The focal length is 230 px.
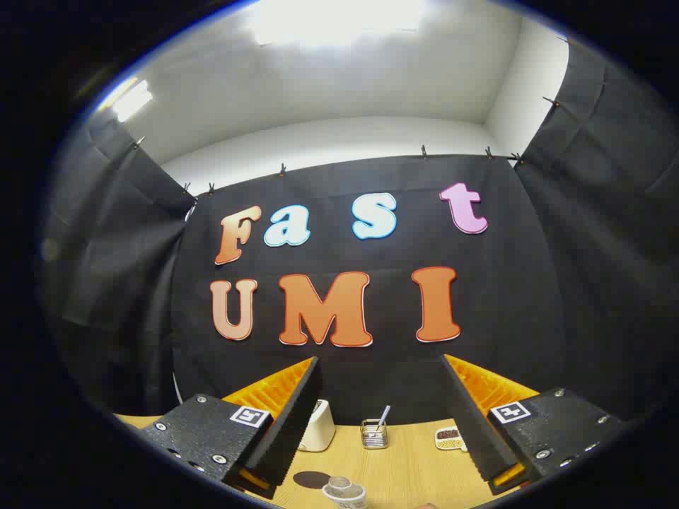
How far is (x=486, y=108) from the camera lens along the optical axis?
5.717 feet

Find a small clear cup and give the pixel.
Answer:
(346, 495)

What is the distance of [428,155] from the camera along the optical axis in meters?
1.058

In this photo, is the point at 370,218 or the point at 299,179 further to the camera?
the point at 299,179

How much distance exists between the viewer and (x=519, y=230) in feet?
2.362

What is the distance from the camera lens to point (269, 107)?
2.133 m

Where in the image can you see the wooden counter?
(409, 459)

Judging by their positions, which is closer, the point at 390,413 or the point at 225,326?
the point at 390,413

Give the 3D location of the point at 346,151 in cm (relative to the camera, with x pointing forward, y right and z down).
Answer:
(204.2, 2.7, -113.7)

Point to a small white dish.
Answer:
(450,438)

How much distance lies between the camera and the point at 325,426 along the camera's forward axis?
458mm

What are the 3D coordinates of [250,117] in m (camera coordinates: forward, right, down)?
(2.262, -1.216, -1.947)

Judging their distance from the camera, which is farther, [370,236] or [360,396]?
[370,236]

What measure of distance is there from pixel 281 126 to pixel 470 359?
10.356 feet

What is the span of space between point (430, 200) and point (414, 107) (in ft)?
6.749

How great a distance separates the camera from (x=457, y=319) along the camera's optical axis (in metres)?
0.646

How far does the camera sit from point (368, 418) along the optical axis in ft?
1.901

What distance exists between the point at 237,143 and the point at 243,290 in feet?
8.740

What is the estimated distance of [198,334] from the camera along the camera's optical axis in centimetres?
90.5

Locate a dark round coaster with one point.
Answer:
(311, 479)

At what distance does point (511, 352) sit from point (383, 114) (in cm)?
280.6

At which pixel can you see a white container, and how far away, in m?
[318, 426], 0.421 m
